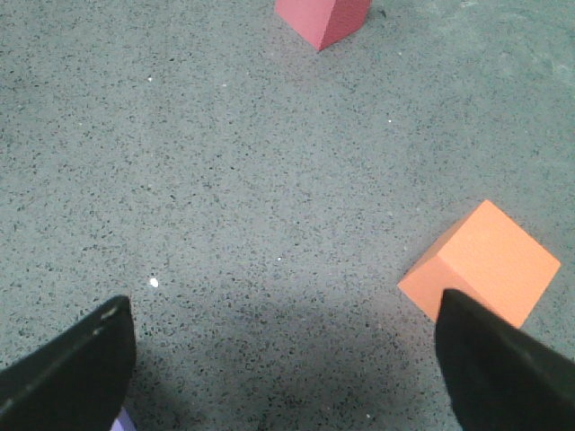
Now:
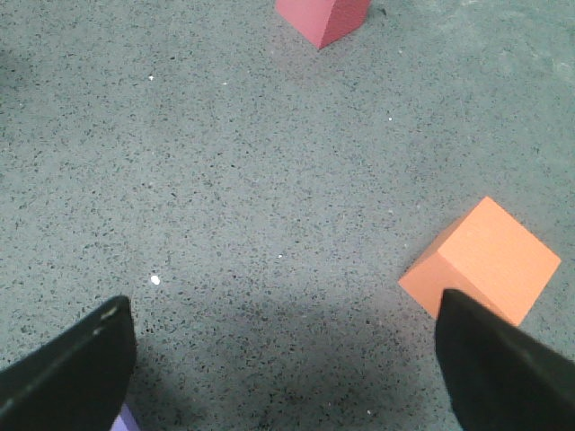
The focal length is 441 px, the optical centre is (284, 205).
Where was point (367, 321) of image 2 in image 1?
[367, 325]
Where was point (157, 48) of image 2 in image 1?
[156, 49]
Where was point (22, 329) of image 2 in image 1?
[20, 332]
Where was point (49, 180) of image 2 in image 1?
[48, 181]
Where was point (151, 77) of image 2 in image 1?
[150, 79]
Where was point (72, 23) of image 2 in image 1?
[71, 24]
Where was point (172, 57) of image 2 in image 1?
[172, 59]
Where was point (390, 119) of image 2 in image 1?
[389, 122]
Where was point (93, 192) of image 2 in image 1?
[92, 194]
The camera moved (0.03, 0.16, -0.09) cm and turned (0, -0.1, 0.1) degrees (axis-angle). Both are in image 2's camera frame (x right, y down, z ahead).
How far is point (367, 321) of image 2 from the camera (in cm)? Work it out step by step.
Match in image 1: (367, 325)
Lens distortion: small
Without the rotation = (367, 325) rotated by (0, 0.1, -0.1) degrees = (368, 325)
Shift in y = 325 − 321 = 4 px, too small to triangulate
Depth by eye ≈ 29.9 cm
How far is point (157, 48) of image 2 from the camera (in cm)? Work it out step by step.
Match in image 1: (156, 49)
Lens distortion: small
Without the rotation = (156, 49) rotated by (0, 0.1, -0.1) degrees = (157, 49)
Shift in y = 49 − 48 = 1 px, too small to triangulate
Depth by eye ≈ 37.5 cm
